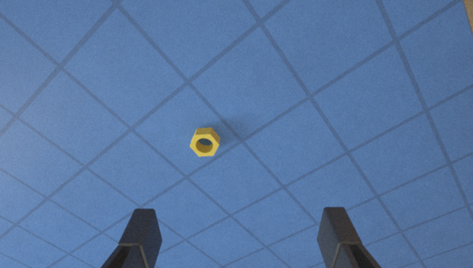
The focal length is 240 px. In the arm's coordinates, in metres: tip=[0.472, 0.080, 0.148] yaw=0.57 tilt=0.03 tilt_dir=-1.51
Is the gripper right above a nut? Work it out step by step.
Nut: at (203, 148)
Where the gripper would land: (239, 135)
Error right in the image ≈ -0.024 m
Error up in the image ≈ -0.008 m
Image right, in the arm's axes = (cos(yaw), sin(yaw)) = (cos(0.57), sin(0.57)) = (0.842, 0.540)
Image up, in the arm's axes = (-sin(yaw), cos(yaw)) = (-0.540, 0.842)
Move = error right × image right + error up × image up = -0.024 × (0.842, 0.540) + (-0.008) × (-0.540, 0.842) = (-0.016, -0.020) m
Goal = tip + move = (0.472, 0.080) + (-0.016, -0.020) = (0.456, 0.060) m
Distance to move = √((-0.016)² + (-0.020)²) = 0.026 m
Lined up (within 0.02 m)? 0.026 ≥ 0.02, so no
